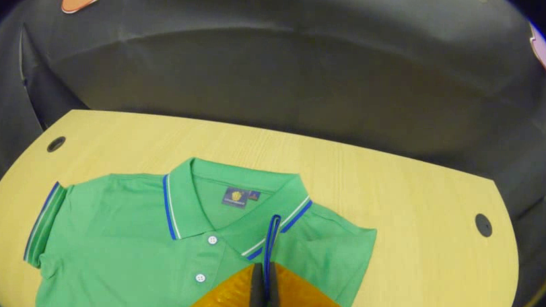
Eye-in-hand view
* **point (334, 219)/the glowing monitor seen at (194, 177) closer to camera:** Not in frame
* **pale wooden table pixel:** (403, 208)
